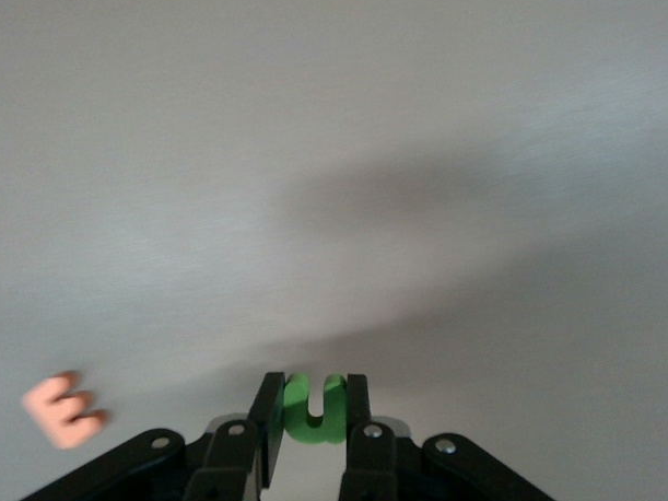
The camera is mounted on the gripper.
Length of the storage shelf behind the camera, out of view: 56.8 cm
How much distance separates the camera from the surface at (122, 472)? About 3.9 inches
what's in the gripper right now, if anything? a green U-shaped letter
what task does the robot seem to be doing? picking up or placing toy letters
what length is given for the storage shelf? The storage shelf is given as 56.8 cm long.
Camera-to-orange letter @ (62, 410) range? About 7.6 inches
The green letter @ (313, 433) — depth? About 5.7 inches
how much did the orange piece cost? can't tell from a photo
